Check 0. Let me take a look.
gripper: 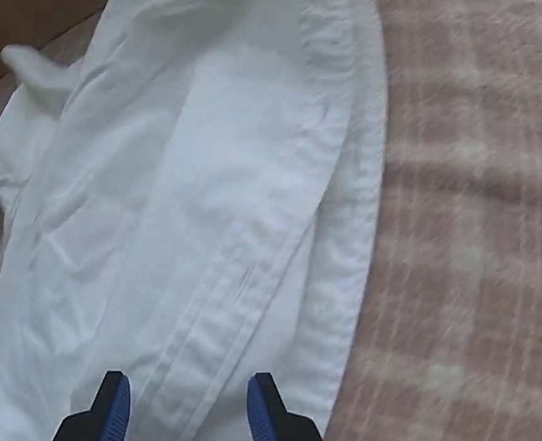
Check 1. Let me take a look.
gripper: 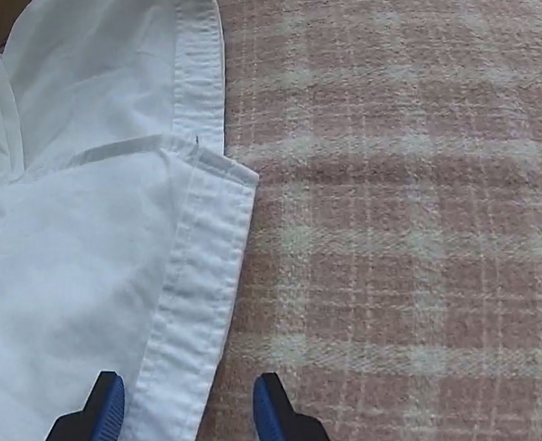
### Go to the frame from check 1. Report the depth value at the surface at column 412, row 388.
4.4 inches

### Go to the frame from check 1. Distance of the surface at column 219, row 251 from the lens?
5.1 inches

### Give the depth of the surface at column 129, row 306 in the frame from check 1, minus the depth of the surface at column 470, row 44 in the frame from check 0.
-1.0 inches

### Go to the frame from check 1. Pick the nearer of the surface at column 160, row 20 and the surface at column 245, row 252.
The surface at column 245, row 252

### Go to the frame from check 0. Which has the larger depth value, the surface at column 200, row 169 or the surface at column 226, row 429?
The surface at column 200, row 169

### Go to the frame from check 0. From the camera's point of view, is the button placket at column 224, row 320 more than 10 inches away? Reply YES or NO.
NO

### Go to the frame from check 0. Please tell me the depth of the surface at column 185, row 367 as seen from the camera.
5.0 inches

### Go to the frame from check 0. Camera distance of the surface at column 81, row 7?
13.8 inches

